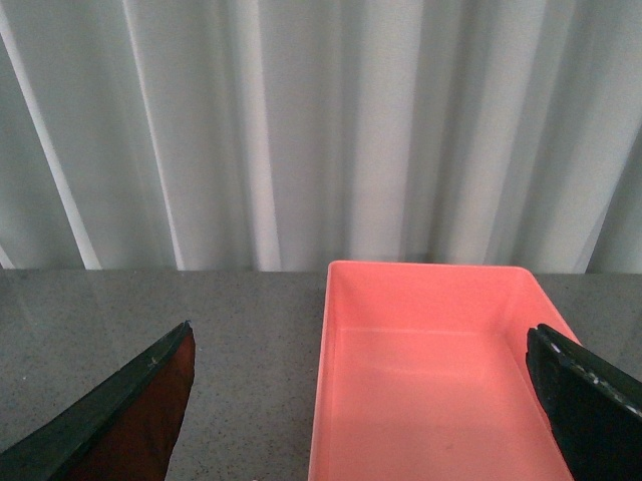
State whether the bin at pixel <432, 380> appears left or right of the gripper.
right
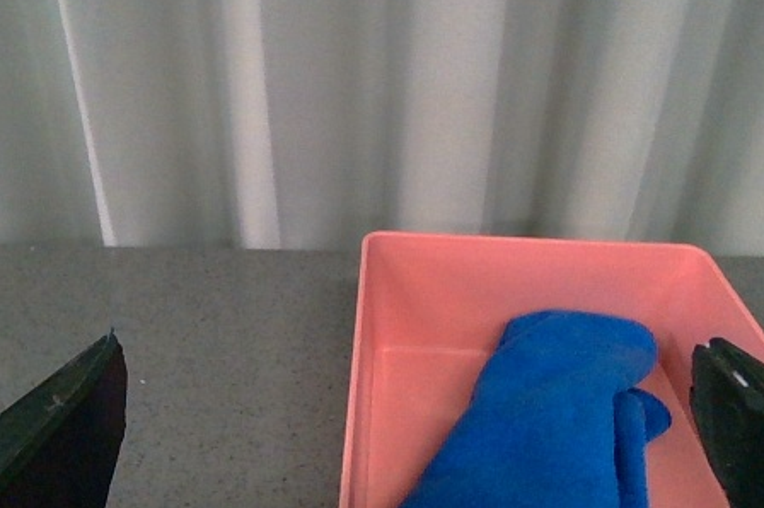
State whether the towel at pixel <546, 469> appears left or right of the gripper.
right
